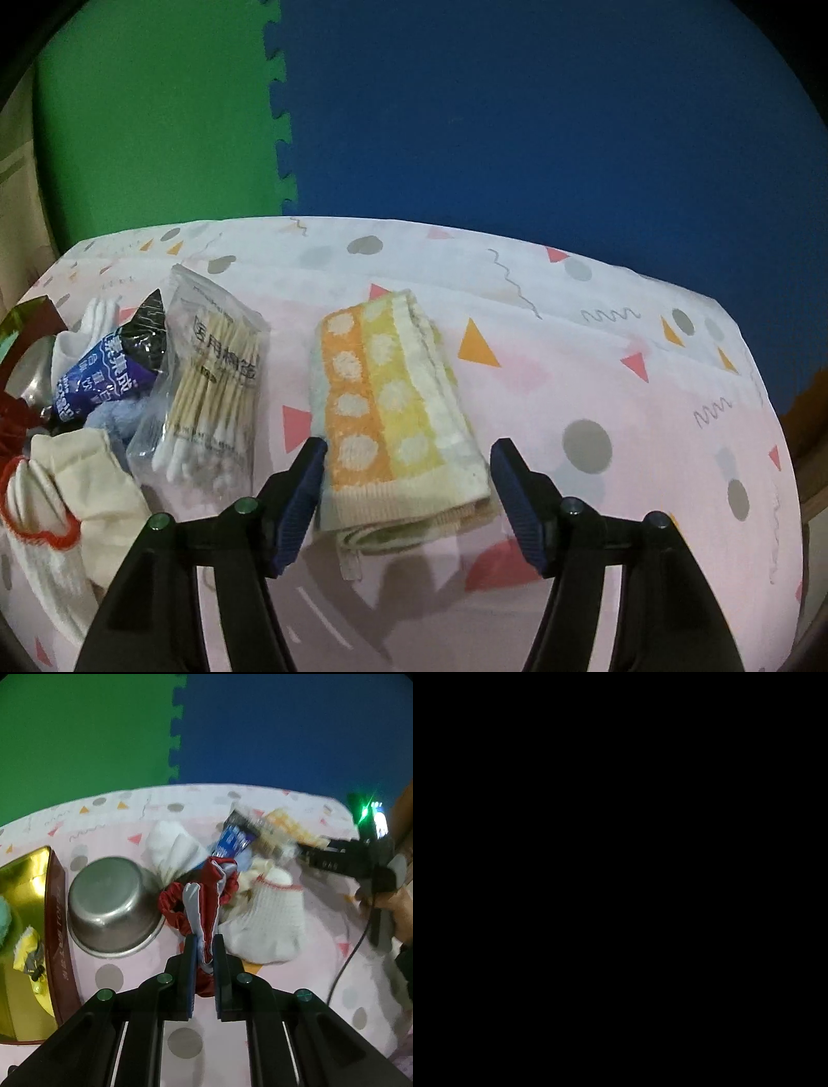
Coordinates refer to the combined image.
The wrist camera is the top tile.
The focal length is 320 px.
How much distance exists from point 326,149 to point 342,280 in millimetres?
162

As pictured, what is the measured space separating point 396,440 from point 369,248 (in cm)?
19.2

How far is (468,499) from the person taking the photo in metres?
0.096

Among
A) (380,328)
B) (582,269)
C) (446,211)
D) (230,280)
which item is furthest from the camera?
(446,211)

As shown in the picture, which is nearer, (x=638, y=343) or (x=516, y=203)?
(x=638, y=343)

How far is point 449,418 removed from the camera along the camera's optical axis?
0.380 feet

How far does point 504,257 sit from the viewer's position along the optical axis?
258mm

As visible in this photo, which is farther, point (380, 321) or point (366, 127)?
point (366, 127)

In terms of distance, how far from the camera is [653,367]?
0.182m

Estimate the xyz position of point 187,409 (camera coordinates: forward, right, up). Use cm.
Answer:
(10.1, -8.7, -2.1)

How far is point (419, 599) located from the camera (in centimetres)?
9.7

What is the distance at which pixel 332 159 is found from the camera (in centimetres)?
27.4

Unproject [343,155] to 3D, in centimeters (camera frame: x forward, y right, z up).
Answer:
(26.8, -6.5, 20.2)

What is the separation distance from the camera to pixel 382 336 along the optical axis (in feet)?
0.484

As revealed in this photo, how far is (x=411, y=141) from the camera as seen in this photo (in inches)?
9.64

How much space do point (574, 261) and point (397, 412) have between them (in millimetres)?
243

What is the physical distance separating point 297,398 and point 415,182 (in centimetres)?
23.0
